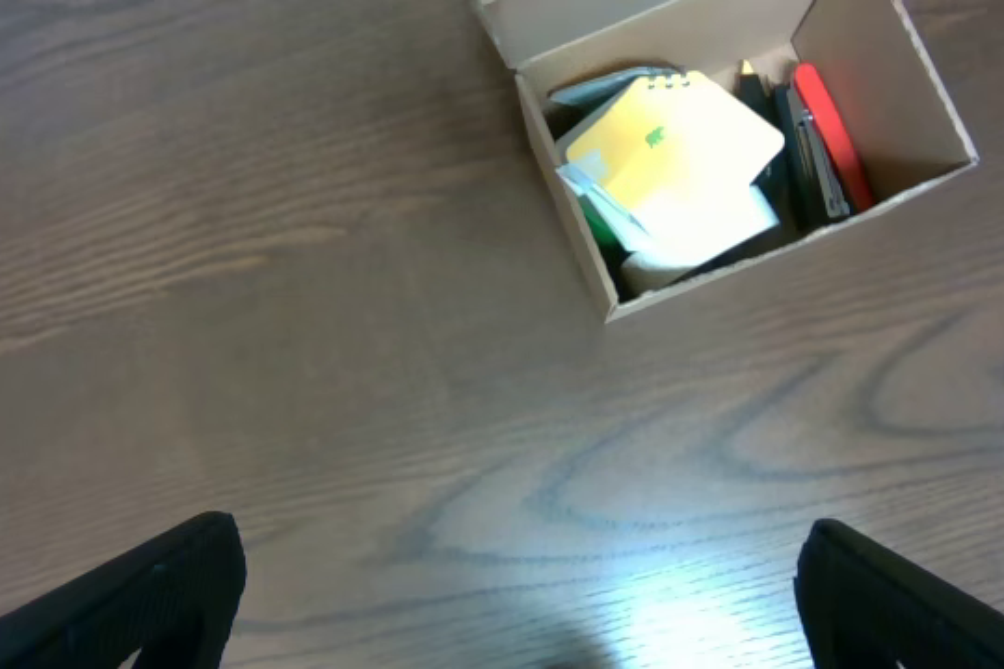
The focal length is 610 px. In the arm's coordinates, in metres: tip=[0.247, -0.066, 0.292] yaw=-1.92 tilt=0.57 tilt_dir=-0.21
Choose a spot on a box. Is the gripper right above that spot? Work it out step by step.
Box: pixel (568, 39)
Spot straight below the gripper: (554, 436)
Offset right in the image ~ 0.009 m
Offset up in the image ~ 0.211 m
Image right, in the arm's axes = (cos(yaw), sin(yaw)) = (cos(-1.92), sin(-1.92)) = (-0.342, -0.940)
Image up, in the arm's axes = (-sin(yaw), cos(yaw)) = (0.940, -0.342)
Move = offset right * image right + offset up * image up = 0.009 * (-0.342, -0.940) + 0.211 * (0.940, -0.342) = (0.195, -0.081) m
Target = tip + move = (0.247, -0.066) + (0.195, -0.081) = (0.442, -0.147) m
Length of the move = sqrt(0.195**2 + (-0.081)**2) = 0.211 m
Lined up (within 0.02 m)? 0.211 >= 0.02, so no
